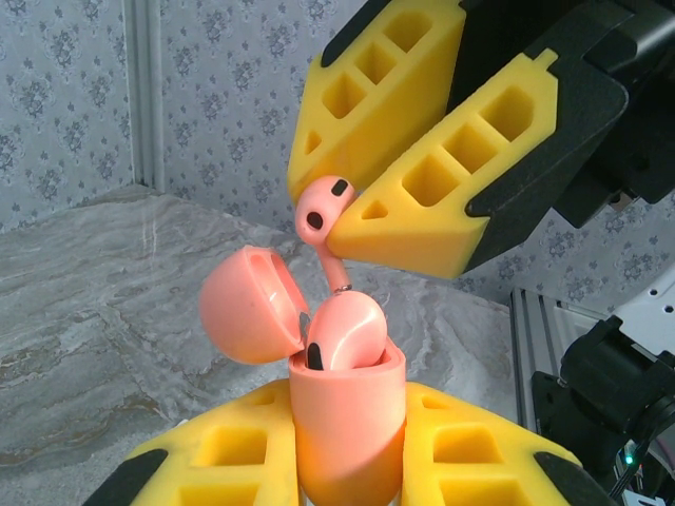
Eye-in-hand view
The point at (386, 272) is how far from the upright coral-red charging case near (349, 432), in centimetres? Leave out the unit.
61.4

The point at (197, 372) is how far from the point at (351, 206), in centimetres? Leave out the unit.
38.7

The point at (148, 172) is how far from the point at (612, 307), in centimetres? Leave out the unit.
89.1

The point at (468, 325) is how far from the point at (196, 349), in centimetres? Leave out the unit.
37.0

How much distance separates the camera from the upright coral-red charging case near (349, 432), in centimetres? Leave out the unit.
6.7

